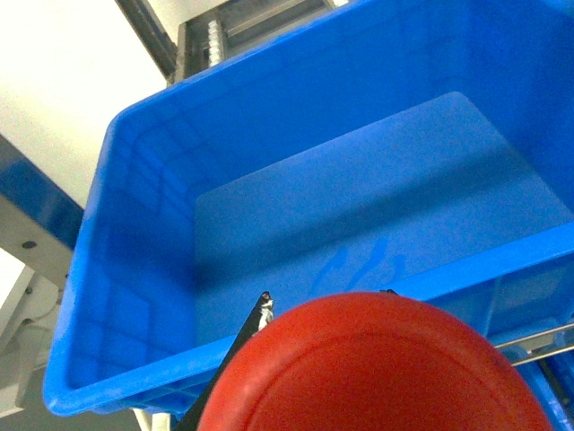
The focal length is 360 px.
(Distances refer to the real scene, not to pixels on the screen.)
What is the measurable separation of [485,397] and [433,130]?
1.409 ft

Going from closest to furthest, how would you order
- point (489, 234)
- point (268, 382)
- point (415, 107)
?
point (268, 382) → point (489, 234) → point (415, 107)

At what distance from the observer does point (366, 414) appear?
0.059 m

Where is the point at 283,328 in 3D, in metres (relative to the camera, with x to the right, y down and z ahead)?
(-0.003, 0.022, 0.074)

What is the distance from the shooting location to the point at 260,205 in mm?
467

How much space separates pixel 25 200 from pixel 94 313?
0.384 feet

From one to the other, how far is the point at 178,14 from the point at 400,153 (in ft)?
2.516

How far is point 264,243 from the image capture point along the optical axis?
434 mm

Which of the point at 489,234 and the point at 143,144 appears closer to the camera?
the point at 489,234

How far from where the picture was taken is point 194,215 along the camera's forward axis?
491 millimetres

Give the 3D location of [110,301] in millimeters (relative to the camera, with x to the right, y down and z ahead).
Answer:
(-152, 64, 293)

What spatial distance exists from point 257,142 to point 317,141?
0.263 ft

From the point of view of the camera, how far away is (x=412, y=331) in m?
0.069

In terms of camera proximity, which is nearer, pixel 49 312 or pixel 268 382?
pixel 268 382

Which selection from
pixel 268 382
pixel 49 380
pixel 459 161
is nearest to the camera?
pixel 268 382

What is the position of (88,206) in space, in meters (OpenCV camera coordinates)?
(-0.190, -0.015, 0.327)

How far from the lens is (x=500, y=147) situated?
1.313 feet

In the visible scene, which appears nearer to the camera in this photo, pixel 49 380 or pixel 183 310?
pixel 49 380

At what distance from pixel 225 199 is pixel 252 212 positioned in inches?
1.98

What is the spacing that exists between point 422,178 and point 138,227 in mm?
314

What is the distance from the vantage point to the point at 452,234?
36.6 centimetres

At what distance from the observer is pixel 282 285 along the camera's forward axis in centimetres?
39.6

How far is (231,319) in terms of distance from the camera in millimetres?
392
